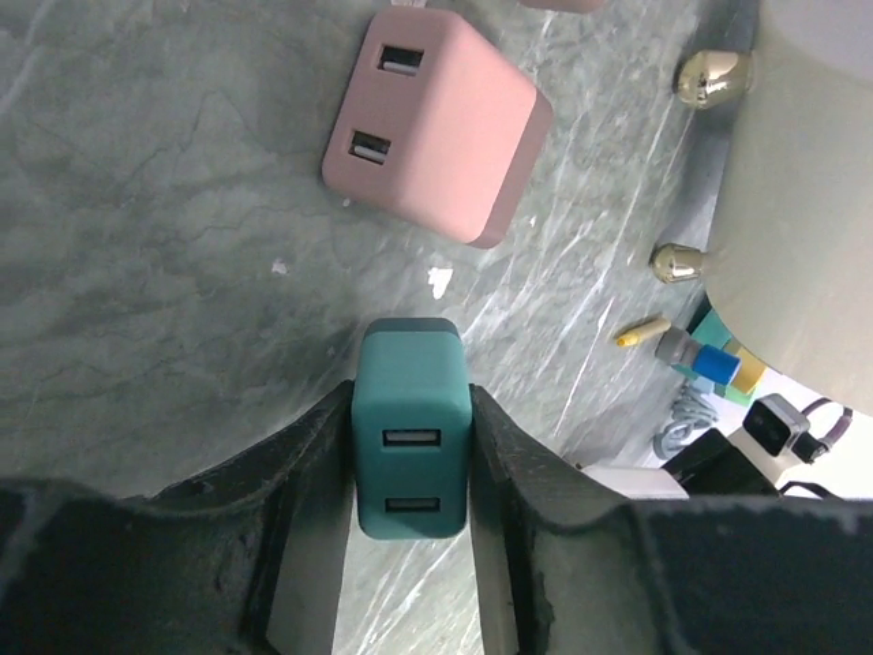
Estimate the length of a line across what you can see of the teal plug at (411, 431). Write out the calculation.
Real size ~ 5.5 cm
Edge pixels: (411, 318), (411, 538)
Size in the image = 538 - 318 = 220 px
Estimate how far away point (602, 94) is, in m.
0.20
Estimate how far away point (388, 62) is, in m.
0.11
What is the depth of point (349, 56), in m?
0.11
